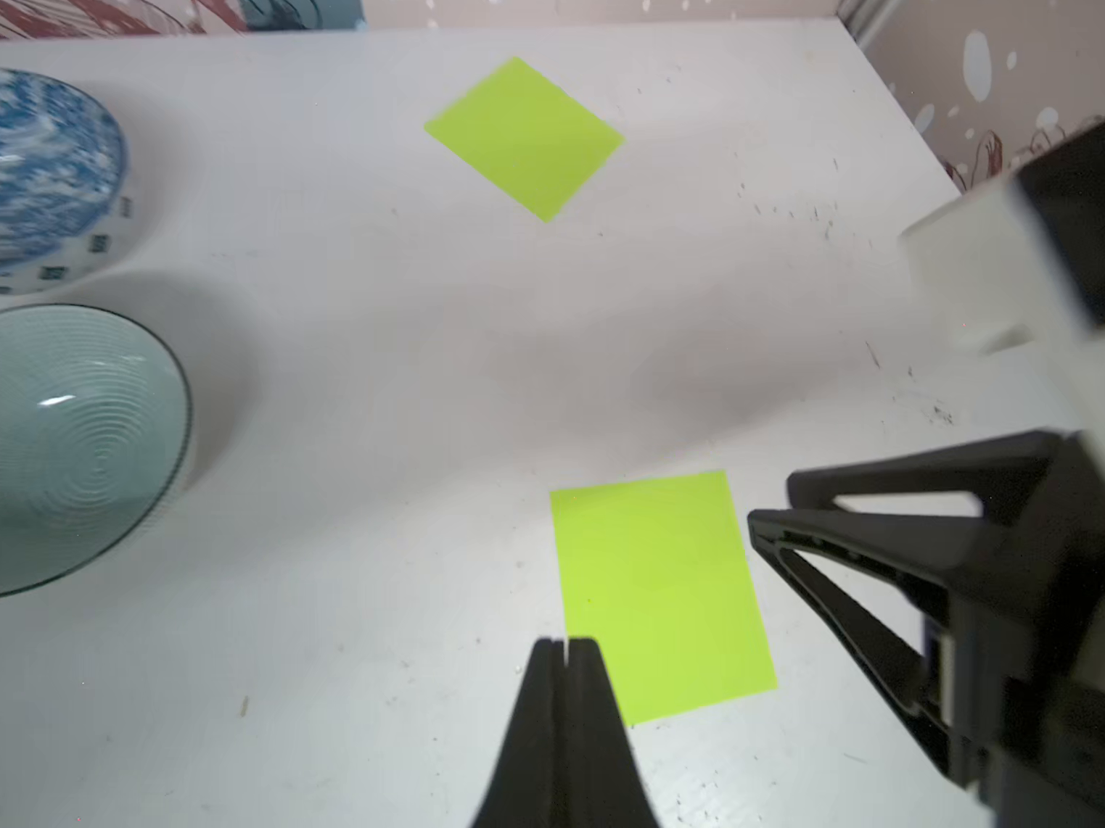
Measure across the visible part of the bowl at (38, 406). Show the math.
True size ~ 11.1 cm
Edges: (39, 305), (39, 584)
Size in the image = 584 - 305 = 279 px
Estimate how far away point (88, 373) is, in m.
0.22
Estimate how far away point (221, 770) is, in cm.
21.1
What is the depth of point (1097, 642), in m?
0.09
